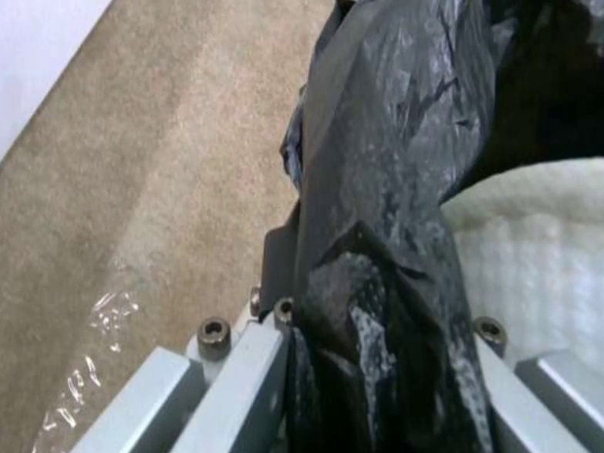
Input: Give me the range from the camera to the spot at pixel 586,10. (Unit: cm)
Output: roughly 14.4 cm
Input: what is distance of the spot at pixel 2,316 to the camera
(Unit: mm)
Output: roughly 361 mm
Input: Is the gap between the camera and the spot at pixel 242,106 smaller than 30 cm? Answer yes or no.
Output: no
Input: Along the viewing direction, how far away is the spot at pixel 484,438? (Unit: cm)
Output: roughly 8.0 cm
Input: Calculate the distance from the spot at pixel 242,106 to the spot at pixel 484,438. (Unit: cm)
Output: roughly 56.2 cm
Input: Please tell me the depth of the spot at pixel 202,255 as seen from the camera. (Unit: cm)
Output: roughly 47.1 cm
